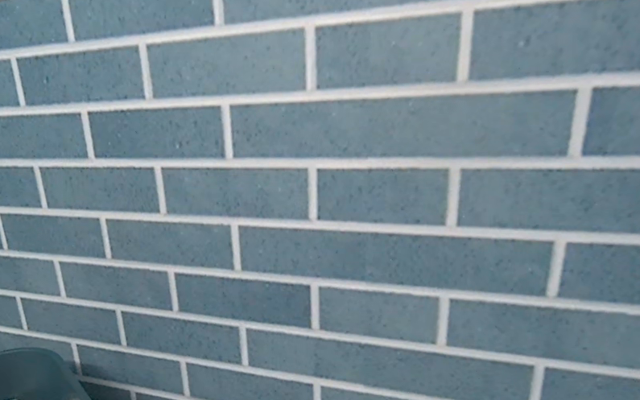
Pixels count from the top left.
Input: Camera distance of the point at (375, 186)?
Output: about 38.7cm
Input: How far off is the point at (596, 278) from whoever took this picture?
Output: about 36.5cm
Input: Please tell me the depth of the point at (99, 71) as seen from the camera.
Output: about 42.0cm
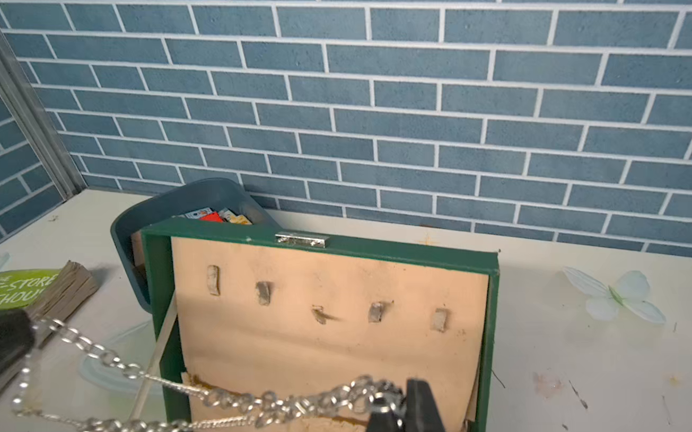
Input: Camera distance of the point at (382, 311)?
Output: about 23.9cm
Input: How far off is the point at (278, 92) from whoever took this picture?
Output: about 53.5cm
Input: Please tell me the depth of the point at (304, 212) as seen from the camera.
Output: about 65.6cm
